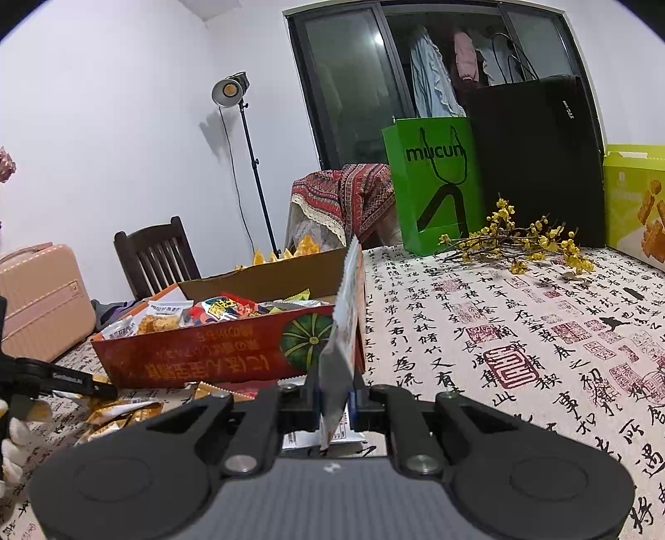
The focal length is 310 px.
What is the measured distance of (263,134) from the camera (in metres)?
1.712

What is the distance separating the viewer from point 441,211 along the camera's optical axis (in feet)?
1.855

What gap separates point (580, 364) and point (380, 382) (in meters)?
0.177

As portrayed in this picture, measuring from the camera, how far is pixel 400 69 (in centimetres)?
166.3

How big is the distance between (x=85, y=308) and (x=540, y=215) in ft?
3.285

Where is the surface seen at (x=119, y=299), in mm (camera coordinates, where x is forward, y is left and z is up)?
(876, 732, 1)

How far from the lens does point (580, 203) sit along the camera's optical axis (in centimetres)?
41.2

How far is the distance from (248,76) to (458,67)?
68.50 inches

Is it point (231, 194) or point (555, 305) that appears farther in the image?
point (231, 194)

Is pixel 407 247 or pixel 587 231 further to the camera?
pixel 407 247

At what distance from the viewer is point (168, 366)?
289 millimetres

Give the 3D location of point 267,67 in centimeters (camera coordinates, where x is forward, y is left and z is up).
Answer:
(161.1, 44.6, 156.3)

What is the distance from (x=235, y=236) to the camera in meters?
1.889

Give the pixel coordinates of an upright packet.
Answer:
(345,324)

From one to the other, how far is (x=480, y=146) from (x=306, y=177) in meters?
0.911

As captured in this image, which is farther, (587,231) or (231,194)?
(231,194)

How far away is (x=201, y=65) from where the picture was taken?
1494mm

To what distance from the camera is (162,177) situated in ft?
3.878
